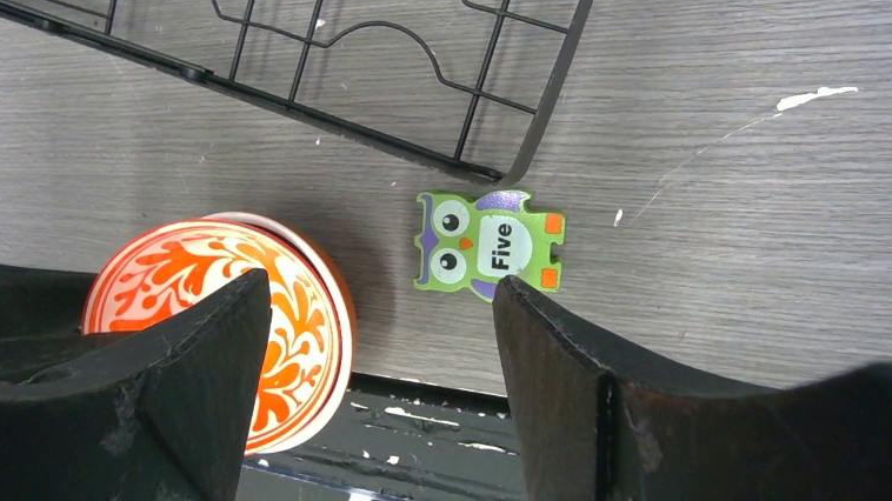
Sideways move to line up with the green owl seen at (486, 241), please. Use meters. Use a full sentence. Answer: I need to move sideways to line up with the green owl seen at (486, 241), and the move is 0.048 meters right.
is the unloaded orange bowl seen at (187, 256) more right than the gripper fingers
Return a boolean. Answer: false
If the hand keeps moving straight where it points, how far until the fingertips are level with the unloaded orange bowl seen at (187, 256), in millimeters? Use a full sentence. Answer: Counting only the direction the gripper points, the unloaded orange bowl seen at (187, 256) is ahead of the jaw tips by 59 millimeters.
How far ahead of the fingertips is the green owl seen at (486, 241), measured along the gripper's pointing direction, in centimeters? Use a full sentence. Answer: Along the gripper's pointing direction, the green owl seen at (486, 241) lies ahead of the fingertips by 6.5 centimeters.
